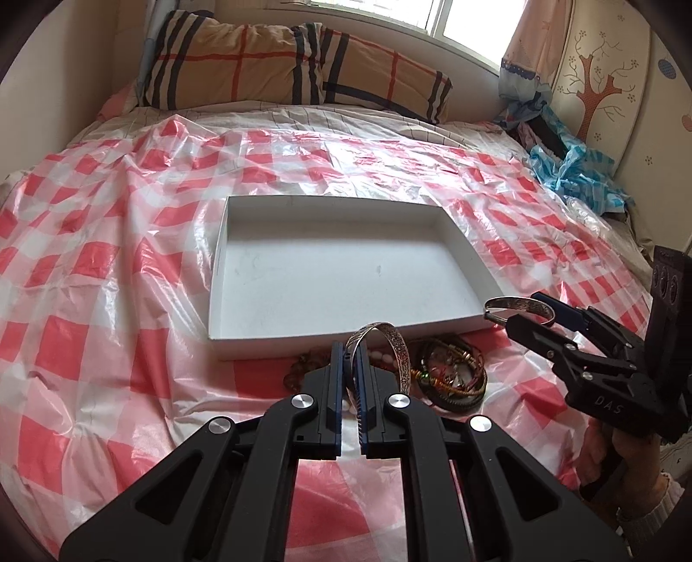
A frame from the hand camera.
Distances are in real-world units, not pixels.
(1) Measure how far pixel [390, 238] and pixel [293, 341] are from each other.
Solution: Straight line: 0.202 m.
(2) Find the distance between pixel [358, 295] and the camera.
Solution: It's roughly 0.262 m from the lens.
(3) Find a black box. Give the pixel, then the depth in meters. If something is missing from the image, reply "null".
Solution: null
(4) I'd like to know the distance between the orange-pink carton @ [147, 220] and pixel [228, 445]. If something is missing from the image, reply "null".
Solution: null
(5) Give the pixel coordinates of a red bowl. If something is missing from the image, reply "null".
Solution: null
